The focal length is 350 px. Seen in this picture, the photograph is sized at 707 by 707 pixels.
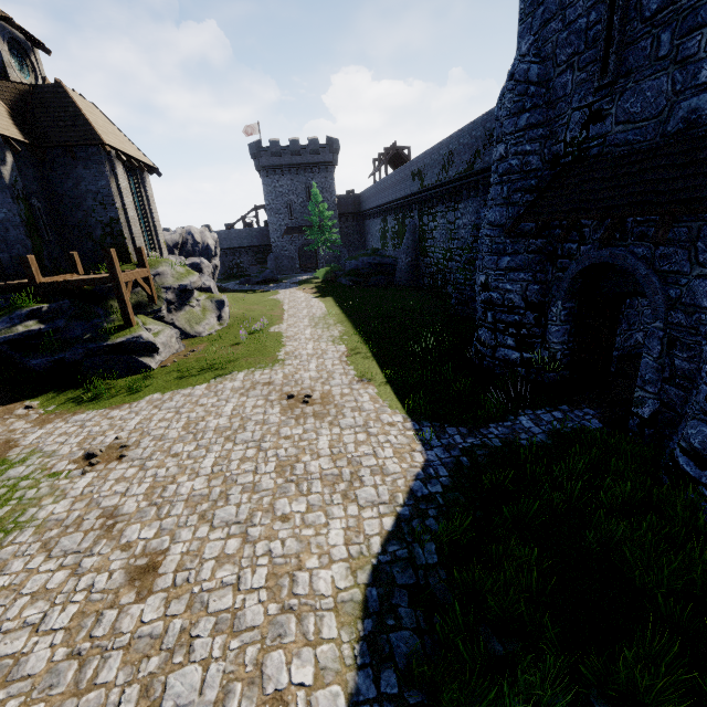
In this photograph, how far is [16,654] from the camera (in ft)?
15.5

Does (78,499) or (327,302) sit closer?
(78,499)

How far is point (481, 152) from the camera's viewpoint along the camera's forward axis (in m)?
18.7

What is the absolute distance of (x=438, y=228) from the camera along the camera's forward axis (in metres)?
26.7

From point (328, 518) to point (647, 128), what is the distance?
34.1ft

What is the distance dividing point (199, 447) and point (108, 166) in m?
17.4

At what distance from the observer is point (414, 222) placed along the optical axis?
103 ft

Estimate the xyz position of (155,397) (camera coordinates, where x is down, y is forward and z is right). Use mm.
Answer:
(1528, 12375, -6942)

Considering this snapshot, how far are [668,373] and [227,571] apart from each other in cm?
966

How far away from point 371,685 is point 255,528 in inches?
121

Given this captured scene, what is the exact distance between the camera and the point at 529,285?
1148cm

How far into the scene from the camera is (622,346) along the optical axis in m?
13.4

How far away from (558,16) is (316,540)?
1408 centimetres

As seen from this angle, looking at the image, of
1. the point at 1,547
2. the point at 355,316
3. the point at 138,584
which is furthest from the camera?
the point at 355,316

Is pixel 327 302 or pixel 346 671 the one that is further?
pixel 327 302

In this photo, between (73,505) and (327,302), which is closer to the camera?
(73,505)

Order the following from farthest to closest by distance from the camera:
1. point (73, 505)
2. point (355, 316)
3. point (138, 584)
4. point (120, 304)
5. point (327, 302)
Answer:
point (327, 302) > point (355, 316) > point (120, 304) > point (73, 505) > point (138, 584)

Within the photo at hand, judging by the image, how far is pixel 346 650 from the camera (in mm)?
4586

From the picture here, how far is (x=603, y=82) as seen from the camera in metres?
8.26

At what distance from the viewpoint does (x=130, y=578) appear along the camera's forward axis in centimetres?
566

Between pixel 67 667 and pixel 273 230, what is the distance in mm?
50804

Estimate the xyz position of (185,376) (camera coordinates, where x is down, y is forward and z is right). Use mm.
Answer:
(904, 14109, -6724)

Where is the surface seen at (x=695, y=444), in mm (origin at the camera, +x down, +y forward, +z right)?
(1700, 6594, 6377)
